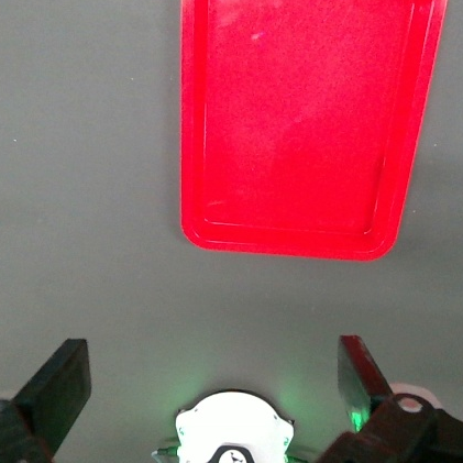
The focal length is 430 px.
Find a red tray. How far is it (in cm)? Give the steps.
Position in the image: (304, 101)
Edge pixels: (180, 98), (423, 112)
Span in the image = sqrt((423 - 180)^2 + (112 - 98)^2) = 243 px
Actual span ≈ 26.6 cm
Depth = focal length * actual span / span in the image = 430 * 26.6 / 243 = 47.1 cm
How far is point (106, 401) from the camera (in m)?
0.679
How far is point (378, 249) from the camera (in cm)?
52.8
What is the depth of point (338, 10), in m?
0.447
